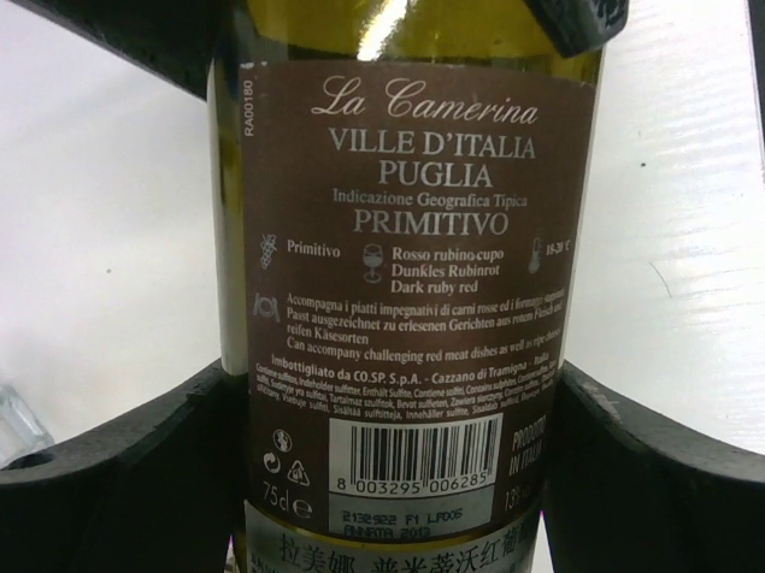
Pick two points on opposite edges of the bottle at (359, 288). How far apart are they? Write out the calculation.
Real size ≈ 6.2 cm
Opposite edges: (219, 288), (568, 288)
Size in the image = 568 - 219 = 349 px
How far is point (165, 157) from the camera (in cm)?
25.3
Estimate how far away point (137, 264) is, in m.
0.28
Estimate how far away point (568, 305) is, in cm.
10.0
